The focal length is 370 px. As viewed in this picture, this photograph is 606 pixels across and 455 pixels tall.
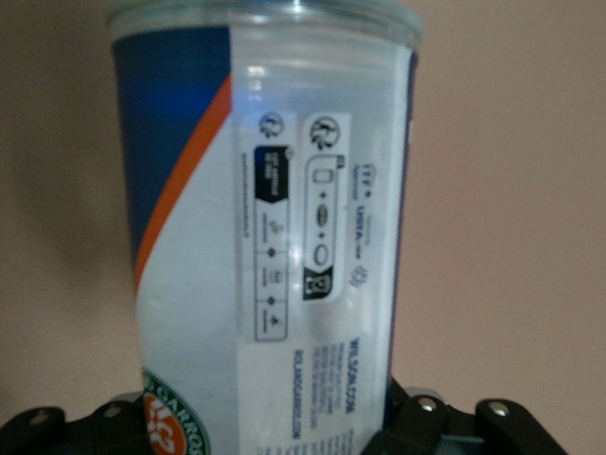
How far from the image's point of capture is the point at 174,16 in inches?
2.71

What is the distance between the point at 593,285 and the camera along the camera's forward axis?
24.8cm

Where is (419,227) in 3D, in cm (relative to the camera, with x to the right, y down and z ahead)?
(6.6, -0.1, 21.0)

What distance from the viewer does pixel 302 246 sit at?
7.7 cm

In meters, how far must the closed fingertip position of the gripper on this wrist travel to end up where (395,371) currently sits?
0.085

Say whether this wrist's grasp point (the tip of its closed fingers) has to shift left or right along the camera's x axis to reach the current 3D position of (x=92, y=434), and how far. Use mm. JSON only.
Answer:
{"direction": "left", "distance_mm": 46}

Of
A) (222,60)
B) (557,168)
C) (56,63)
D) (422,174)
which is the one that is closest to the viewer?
(222,60)

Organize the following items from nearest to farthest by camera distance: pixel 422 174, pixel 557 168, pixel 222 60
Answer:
1. pixel 222 60
2. pixel 422 174
3. pixel 557 168

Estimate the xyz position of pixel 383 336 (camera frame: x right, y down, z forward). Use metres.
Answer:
(0.021, 0.028, 0.096)

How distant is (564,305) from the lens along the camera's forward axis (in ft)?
0.797

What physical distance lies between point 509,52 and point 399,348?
7.34 inches

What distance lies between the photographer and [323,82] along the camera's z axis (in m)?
0.072

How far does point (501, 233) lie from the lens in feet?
0.737

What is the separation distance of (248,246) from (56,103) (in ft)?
0.467

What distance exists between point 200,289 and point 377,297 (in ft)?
0.135

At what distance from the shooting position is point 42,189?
0.528 feet

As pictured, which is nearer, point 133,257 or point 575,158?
point 133,257

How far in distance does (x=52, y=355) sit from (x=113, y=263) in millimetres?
51

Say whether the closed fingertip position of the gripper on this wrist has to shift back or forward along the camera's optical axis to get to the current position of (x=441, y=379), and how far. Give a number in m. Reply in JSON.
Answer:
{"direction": "forward", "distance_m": 0.060}

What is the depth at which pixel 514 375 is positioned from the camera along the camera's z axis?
238mm

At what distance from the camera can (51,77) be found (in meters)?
0.158

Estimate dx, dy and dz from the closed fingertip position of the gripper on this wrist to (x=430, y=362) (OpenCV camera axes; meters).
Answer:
(0.086, 0.021, 0.057)

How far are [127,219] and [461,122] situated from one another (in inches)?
7.38

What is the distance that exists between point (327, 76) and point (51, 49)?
0.150 meters

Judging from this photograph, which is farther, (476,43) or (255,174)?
(476,43)

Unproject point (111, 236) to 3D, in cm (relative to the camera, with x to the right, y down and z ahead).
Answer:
(-9.1, 0.4, 17.1)

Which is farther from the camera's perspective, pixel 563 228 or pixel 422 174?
pixel 563 228
